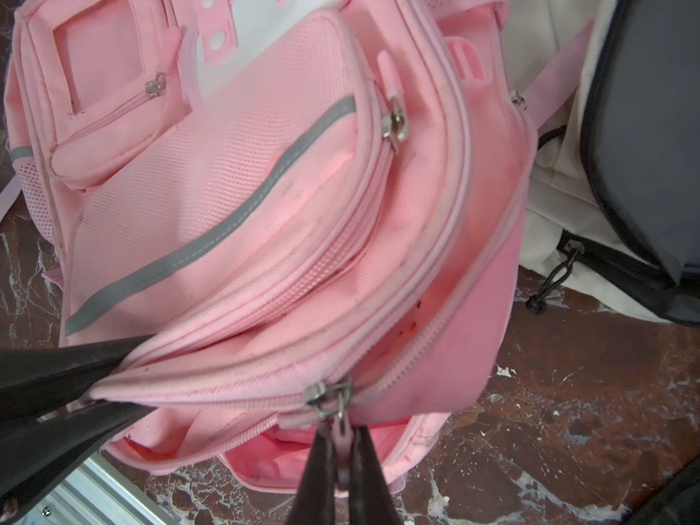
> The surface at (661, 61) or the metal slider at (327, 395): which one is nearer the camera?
The nearer one is the metal slider at (327, 395).
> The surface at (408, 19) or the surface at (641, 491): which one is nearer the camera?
The nearer one is the surface at (408, 19).
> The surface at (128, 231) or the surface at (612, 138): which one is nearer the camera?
The nearer one is the surface at (128, 231).
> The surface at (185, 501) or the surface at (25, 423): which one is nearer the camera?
The nearer one is the surface at (25, 423).
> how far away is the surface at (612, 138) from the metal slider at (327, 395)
Roughly 22.0 cm in a straight line.
